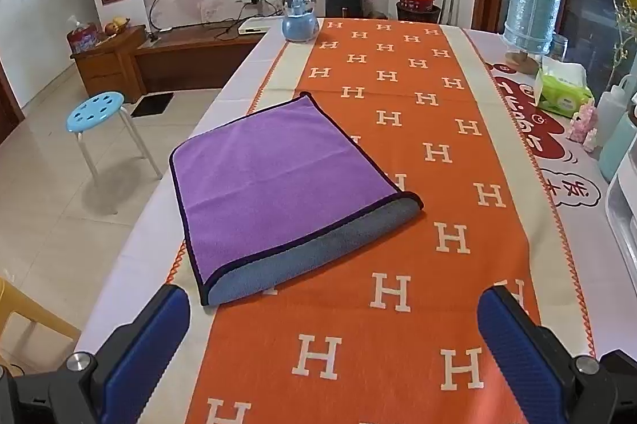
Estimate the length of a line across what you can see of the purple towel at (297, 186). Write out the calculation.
True span: about 29.4 cm
Opposite edges: (184, 231), (369, 158)
Apparent span = sqrt((369 - 184)^2 + (231 - 158)^2) = 199 px
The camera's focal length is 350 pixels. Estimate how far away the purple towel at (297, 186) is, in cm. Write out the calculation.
Distance from the camera = focal length * true span / apparent span = 350 * 29.4 / 199 = 51.7 cm
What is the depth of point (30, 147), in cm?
199.7
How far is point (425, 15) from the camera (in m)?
1.785
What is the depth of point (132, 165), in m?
1.758
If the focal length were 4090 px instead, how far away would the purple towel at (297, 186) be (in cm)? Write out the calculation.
Distance from the camera = focal length * true span / apparent span = 4090 * 29.4 / 199 = 604.3 cm
